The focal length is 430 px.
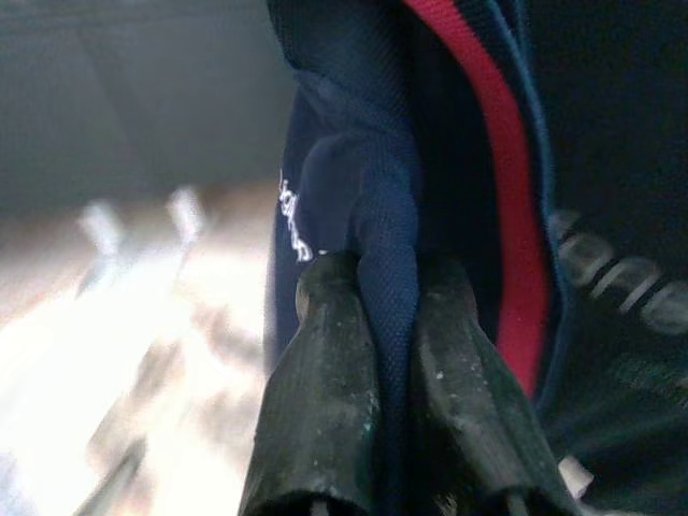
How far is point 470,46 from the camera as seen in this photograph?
0.239 ft

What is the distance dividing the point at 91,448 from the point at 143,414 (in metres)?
0.101

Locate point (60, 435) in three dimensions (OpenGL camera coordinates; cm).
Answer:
(-53.3, -33.1, -80.2)

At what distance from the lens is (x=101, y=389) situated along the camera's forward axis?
851mm

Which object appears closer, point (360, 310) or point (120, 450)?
point (360, 310)

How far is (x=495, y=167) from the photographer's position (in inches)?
3.46

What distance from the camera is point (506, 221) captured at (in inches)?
3.62

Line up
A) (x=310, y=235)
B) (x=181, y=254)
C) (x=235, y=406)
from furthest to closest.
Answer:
(x=181, y=254)
(x=235, y=406)
(x=310, y=235)

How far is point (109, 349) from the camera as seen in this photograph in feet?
2.972

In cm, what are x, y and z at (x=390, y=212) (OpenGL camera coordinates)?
(0.9, 0.9, -7.8)

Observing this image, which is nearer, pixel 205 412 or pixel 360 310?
pixel 360 310

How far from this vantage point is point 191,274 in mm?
1007

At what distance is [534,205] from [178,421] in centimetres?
84.7

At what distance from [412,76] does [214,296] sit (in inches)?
36.72

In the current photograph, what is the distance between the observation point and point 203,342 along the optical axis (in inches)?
35.24

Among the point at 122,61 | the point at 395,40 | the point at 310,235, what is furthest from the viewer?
the point at 122,61

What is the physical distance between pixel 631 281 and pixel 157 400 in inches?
34.30

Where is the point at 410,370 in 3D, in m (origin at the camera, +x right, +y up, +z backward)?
(0.010, -0.016, -0.064)

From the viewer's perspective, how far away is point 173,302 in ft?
3.160

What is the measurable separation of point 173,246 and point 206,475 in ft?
1.821

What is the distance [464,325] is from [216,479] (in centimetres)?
78.8

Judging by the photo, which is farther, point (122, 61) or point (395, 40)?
point (122, 61)

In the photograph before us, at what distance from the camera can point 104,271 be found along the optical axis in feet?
3.388
